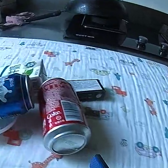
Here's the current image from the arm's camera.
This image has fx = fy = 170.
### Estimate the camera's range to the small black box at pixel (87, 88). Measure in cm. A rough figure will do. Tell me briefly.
Around 34 cm.

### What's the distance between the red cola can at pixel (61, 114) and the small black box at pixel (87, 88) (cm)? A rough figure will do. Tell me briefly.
Somewhere around 13 cm.

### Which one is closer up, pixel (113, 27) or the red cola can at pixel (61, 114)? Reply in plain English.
The red cola can at pixel (61, 114), by the look of it.

